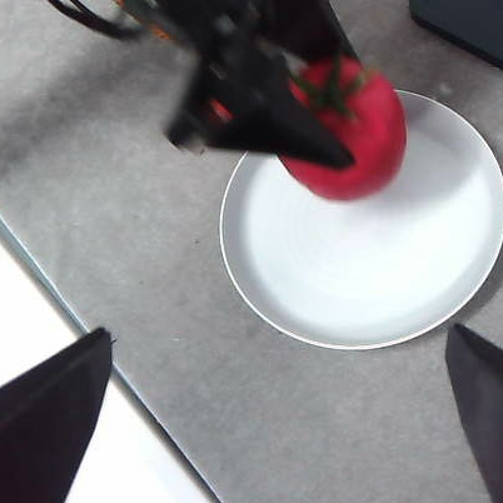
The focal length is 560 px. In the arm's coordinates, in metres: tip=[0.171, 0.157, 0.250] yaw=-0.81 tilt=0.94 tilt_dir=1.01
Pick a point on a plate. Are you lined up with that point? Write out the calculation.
Plate: pixel (394, 260)
Going straight down, the gripper lands at: (407, 461)
Gap right in the image ≈ 0.005 m (measured parallel to the ground, though from here the point appears left of the landing spot)
Gap up in the image ≈ 0.115 m
Image right, in the arm's axes = (cos(yaw), sin(yaw)) = (cos(-0.81), sin(-0.81)) = (0.689, -0.724)
Image up, in the arm's axes = (-sin(yaw), cos(yaw)) = (0.724, 0.689)
Move = gap right × image right + gap up × image up = 0.005 × (0.689, -0.724) + 0.115 × (0.724, 0.689) = (0.087, 0.076) m
New position = tip + move = (0.171, 0.157) + (0.087, 0.076) = (0.258, 0.233) m
Length of the move = √(0.087² + 0.076²) = 0.116 m
Lined up (within 0.02 m)? 0.116 ≥ 0.02, so no
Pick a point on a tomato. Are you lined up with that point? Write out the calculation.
Tomato: pixel (359, 134)
Going straight down, the gripper lands at: (407, 461)
Gap right in the image ≈ 0.002 m
Gap up in the image ≈ 0.150 m
Image right, in the arm's axes = (cos(yaw), sin(yaw)) = (cos(-0.81), sin(-0.81)) = (0.689, -0.724)
Image up, in the arm's axes = (-sin(yaw), cos(yaw)) = (0.724, 0.689)
Move = gap right × image right + gap up × image up = 0.002 × (0.689, -0.724) + 0.150 × (0.724, 0.689) = (0.110, 0.102) m
New position = tip + move = (0.171, 0.157) + (0.110, 0.102) = (0.281, 0.259) m
Length of the move = √(0.110² + 0.102²) = 0.150 m
Lined up (within 0.02 m)? 0.150 ≥ 0.02, so no
